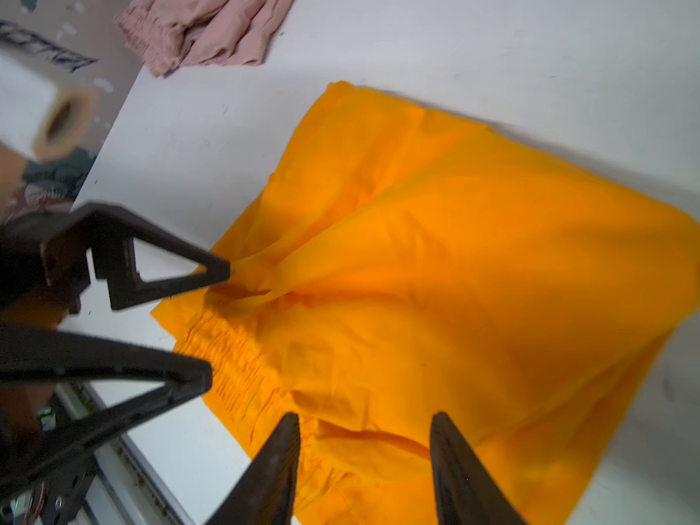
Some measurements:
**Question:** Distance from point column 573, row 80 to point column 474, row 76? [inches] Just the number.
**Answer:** 2.7

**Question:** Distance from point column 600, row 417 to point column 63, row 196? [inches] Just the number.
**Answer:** 30.6

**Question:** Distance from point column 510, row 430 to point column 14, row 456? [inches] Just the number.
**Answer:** 7.8

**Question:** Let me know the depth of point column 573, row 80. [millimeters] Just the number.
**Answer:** 190

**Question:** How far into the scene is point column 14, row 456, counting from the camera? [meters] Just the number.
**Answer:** 0.110

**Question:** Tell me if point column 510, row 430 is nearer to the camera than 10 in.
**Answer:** Yes.

